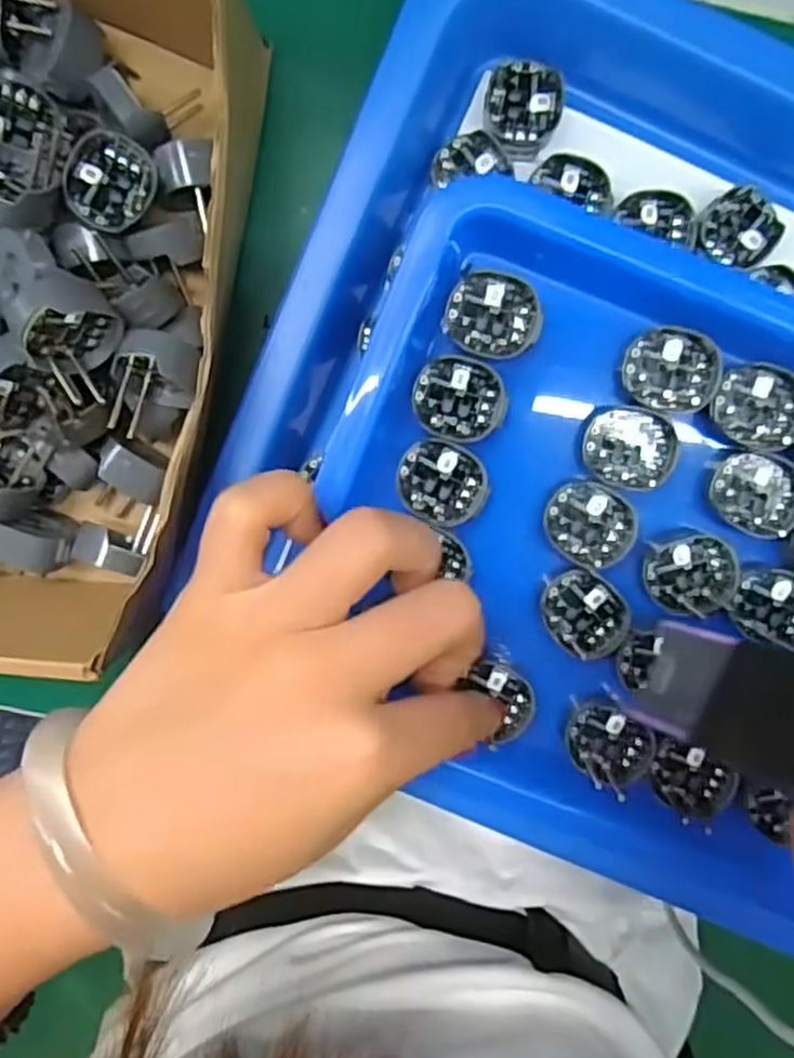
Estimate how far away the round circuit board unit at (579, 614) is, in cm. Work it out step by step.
Edge pixels: (582, 569), (582, 660)
Real size ≈ 2.9 cm
Size in the image = 660 − 569 = 91 px
Focal length ≈ 790 px
Depth = focal length × real size / size in the image = 790 × 2.9 / 91 = 25.2 cm
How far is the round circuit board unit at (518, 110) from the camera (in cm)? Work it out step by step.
Edge pixels: (523, 60), (523, 159)
Real size ≈ 3.2 cm
Size in the image = 159 − 60 = 99 px
Depth = focal length × real size / size in the image = 790 × 3.2 / 99 = 25.5 cm
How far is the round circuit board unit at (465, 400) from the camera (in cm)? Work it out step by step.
Edge pixels: (411, 400), (506, 400)
Real size ≈ 2.9 cm
Size in the image = 506 − 411 = 95 px
Depth = focal length × real size / size in the image = 790 × 2.9 / 95 = 24.1 cm
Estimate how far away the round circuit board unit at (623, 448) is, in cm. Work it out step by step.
Edge pixels: (580, 448), (678, 448)
Real size ≈ 3.0 cm
Size in the image = 678 − 580 = 98 px
Depth = focal length × real size / size in the image = 790 × 3.0 / 98 = 24.2 cm
